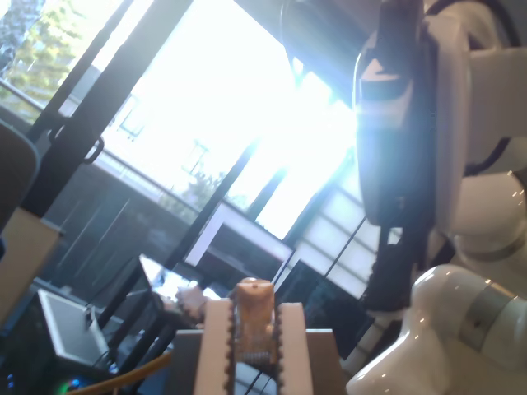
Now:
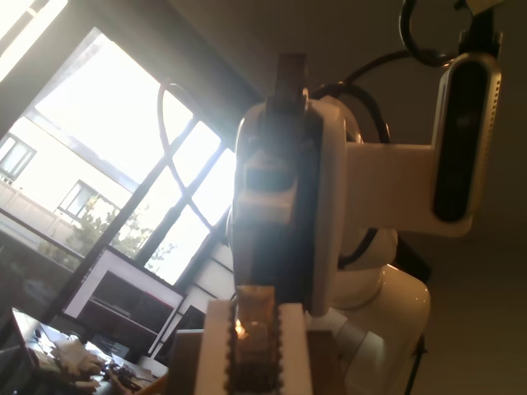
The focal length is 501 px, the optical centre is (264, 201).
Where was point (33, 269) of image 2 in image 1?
[155, 220]
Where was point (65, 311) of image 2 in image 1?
[186, 259]
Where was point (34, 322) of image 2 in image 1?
[159, 268]
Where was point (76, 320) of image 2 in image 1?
[195, 268]
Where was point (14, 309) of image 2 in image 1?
[141, 256]
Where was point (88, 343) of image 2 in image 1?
[206, 289]
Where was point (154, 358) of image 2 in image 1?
hidden
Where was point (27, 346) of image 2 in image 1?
[153, 289]
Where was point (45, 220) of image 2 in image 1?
[165, 176]
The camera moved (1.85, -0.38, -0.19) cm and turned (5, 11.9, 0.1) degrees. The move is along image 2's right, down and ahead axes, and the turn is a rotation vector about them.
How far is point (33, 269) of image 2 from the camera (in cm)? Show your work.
In image 1: (155, 220)
Lens distortion: small
Corrected for the turn = (155, 220) rotated by (-5, -11.9, -0.1) degrees = (38, 267)
Disparity in x = 38 - 33 = 5 px, too small to triangulate
Depth ≈ 265.8 cm
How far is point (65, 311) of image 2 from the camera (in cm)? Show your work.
In image 1: (186, 259)
Lens distortion: small
Corrected for the turn = (186, 259) rotated by (-5, -11.9, -0.1) degrees = (72, 309)
Disparity in x = 72 - 65 = 7 px, too small to triangulate
Depth ≈ 190.1 cm
